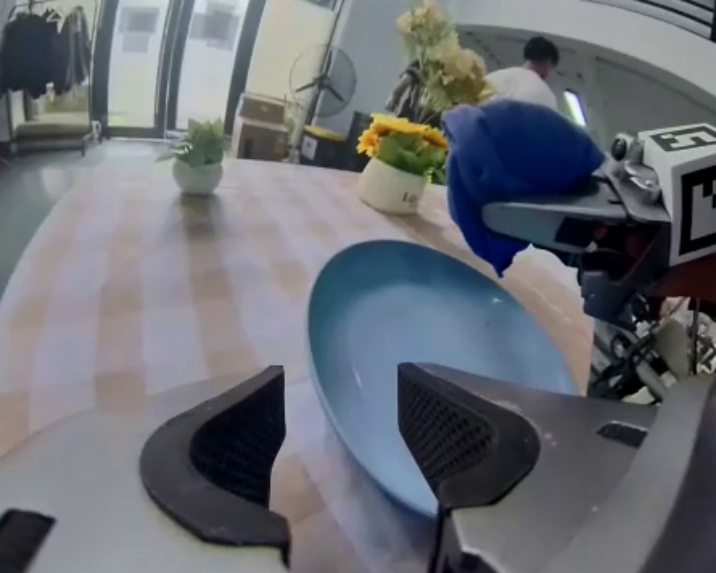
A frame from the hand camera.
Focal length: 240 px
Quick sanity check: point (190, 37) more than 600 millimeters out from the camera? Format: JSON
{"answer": true}

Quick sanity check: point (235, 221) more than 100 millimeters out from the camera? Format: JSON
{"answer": true}

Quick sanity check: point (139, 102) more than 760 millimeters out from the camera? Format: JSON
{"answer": true}

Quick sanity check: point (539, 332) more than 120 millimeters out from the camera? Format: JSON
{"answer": true}

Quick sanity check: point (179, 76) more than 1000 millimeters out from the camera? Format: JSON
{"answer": true}

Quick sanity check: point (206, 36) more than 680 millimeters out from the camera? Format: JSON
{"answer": true}

